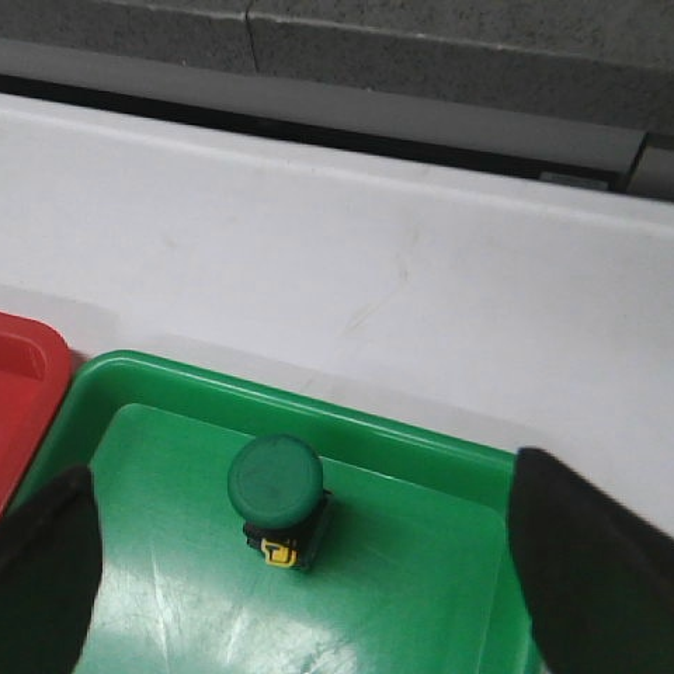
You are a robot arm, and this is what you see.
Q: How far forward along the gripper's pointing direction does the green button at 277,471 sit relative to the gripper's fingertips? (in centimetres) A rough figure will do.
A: Around 14 centimetres forward.
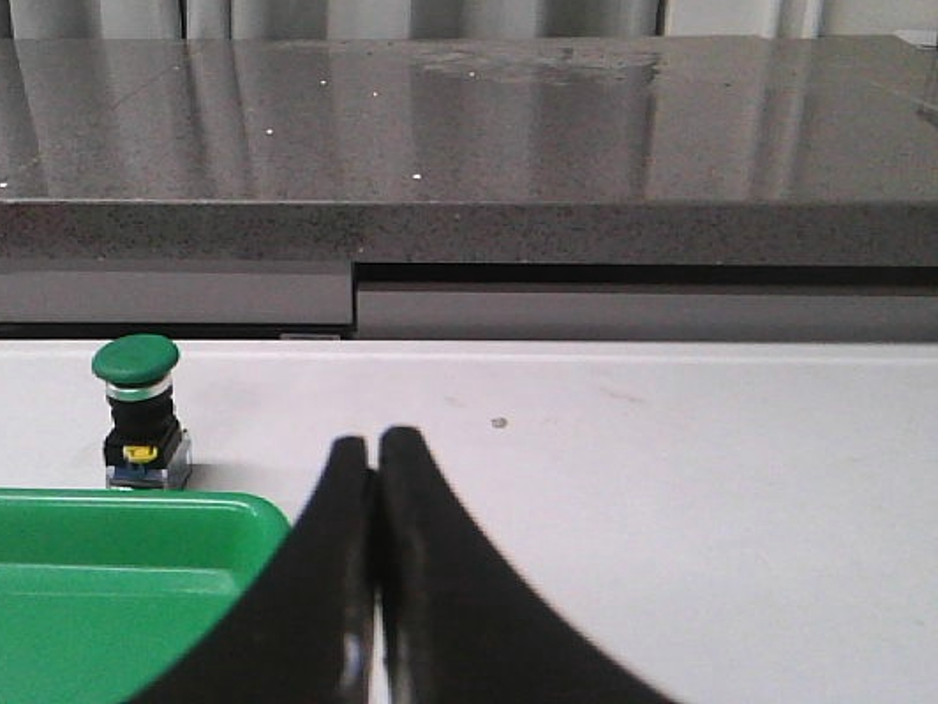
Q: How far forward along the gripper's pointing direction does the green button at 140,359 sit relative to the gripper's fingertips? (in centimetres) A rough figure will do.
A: Around 25 centimetres forward.
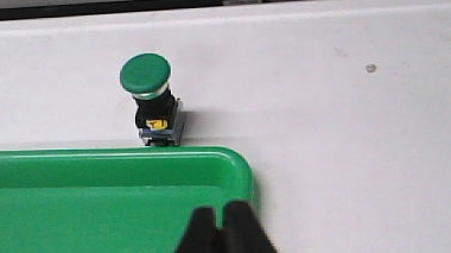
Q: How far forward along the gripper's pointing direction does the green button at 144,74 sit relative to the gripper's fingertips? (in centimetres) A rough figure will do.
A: Around 31 centimetres forward.
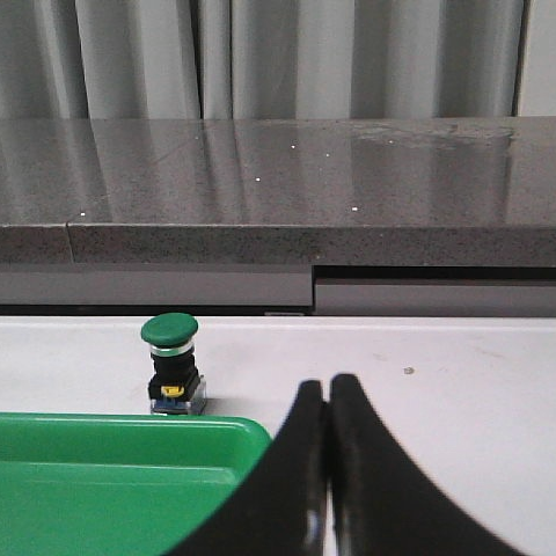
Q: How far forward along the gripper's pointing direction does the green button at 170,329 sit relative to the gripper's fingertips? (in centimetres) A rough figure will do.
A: Around 25 centimetres forward.
